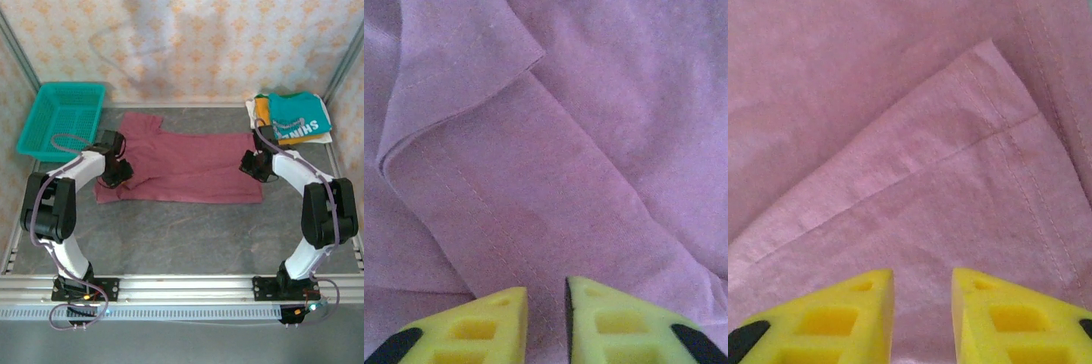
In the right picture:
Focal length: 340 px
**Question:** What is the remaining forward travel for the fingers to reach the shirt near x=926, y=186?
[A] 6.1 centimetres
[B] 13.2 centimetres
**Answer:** [A] 6.1 centimetres

